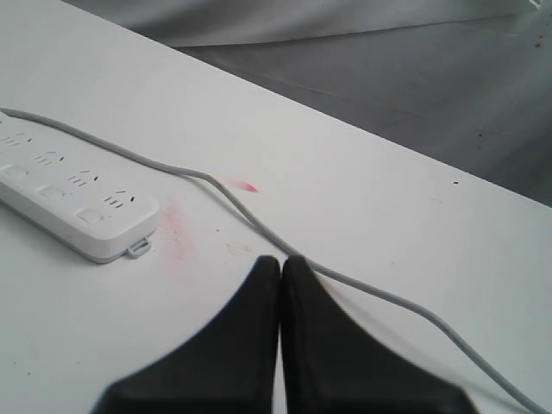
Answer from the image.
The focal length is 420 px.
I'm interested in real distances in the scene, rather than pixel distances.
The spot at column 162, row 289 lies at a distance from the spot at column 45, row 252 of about 10 cm.
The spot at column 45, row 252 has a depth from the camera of 34 cm.
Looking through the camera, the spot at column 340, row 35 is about 129 cm away.
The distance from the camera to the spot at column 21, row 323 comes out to 29 cm.
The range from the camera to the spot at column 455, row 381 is 35 cm.
